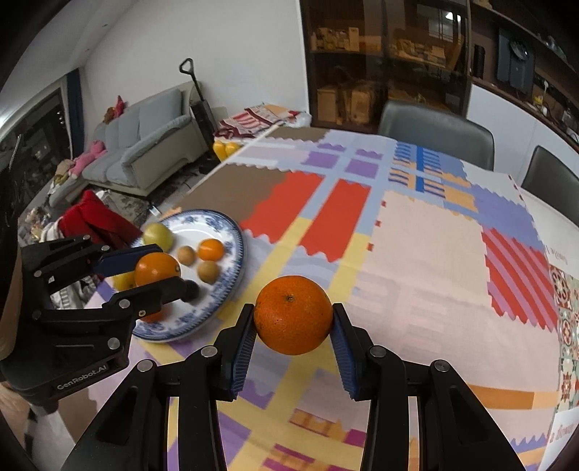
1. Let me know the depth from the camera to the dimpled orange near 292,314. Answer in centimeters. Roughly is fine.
Close to 10 centimeters.
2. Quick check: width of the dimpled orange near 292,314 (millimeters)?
Maybe 38 millimeters.
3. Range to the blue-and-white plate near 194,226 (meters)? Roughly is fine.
Estimated at 0.32 meters.
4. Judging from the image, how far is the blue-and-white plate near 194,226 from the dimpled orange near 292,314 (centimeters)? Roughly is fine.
That's roughly 28 centimeters.
